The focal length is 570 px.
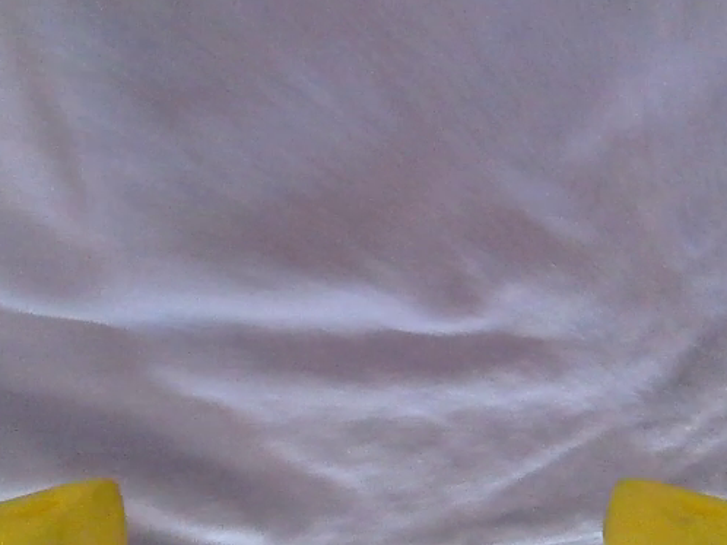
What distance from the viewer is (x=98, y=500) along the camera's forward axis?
84mm

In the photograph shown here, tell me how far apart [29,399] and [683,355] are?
0.135m

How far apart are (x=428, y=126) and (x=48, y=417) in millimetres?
100

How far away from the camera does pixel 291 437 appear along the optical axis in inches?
4.84

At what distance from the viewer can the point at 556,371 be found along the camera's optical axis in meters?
0.114

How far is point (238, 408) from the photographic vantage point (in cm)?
12.0

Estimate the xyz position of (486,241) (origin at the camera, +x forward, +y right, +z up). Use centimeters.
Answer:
(10.2, 2.2, 0.5)

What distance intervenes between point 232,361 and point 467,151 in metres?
0.061

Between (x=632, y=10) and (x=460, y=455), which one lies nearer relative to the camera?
(x=632, y=10)

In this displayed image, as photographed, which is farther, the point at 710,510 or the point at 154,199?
the point at 154,199

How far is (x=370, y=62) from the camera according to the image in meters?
0.089

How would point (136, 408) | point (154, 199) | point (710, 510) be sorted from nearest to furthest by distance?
point (710, 510) < point (154, 199) < point (136, 408)

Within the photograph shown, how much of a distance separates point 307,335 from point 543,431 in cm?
5.5

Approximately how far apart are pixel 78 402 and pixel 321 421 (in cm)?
5.2

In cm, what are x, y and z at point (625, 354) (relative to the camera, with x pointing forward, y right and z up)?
(11.2, 5.2, -1.6)

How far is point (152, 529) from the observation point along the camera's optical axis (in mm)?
137

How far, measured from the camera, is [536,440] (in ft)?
0.401

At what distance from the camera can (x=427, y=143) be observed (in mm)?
95

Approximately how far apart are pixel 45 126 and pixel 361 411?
0.079m

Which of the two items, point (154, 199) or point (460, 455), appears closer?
point (154, 199)

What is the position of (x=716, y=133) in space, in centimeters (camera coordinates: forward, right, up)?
(9.3, 5.7, 2.3)

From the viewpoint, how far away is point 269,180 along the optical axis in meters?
0.098

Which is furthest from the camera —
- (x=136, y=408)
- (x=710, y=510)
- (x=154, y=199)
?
(x=136, y=408)
